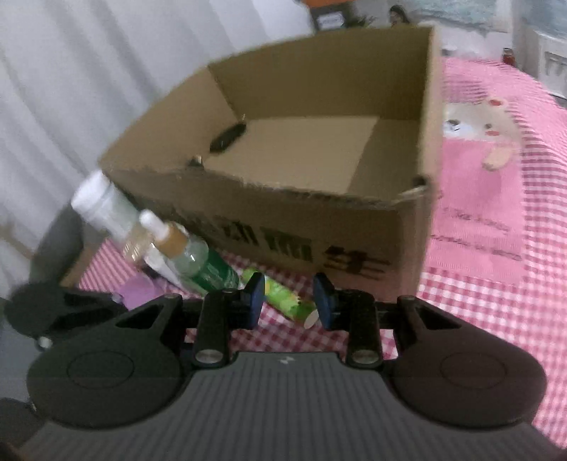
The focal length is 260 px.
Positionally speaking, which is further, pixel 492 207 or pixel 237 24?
pixel 237 24

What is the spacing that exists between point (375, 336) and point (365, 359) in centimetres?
1.1

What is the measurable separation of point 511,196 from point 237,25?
4.760ft

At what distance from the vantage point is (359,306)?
83mm

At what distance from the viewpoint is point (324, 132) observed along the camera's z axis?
11.00 inches

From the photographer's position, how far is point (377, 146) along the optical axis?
0.238 meters

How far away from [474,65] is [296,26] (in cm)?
140.4

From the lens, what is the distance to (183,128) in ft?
0.915

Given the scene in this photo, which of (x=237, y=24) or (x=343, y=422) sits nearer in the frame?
(x=343, y=422)

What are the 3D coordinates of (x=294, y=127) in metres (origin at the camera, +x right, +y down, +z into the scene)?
(0.004, -0.111, 0.306)

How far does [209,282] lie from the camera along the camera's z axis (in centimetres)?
16.7

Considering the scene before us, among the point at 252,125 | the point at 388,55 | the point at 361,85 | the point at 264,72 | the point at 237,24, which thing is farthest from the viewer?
the point at 237,24

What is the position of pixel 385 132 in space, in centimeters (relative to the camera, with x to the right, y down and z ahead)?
(9.6, -8.9, 24.8)

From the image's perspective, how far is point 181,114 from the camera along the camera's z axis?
0.271 meters

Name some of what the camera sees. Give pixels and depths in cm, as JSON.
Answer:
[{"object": "green tube", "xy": [283, 296], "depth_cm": 16.6}]

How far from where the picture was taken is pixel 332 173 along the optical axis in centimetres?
23.5

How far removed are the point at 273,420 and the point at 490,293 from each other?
14.8cm

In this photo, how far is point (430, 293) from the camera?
0.141 meters
